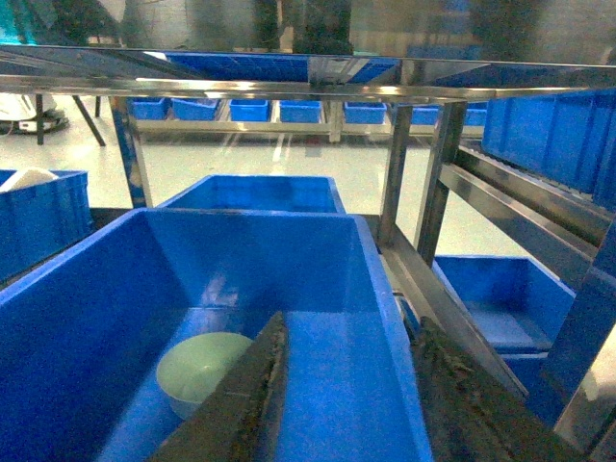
Needed: the hand-frame displacement taking the fingertips to the green bowl located at x=197, y=370. (in mm) Roughly is fine. 162 millimetres to the left, 318 millimetres down, 255 millimetres forward
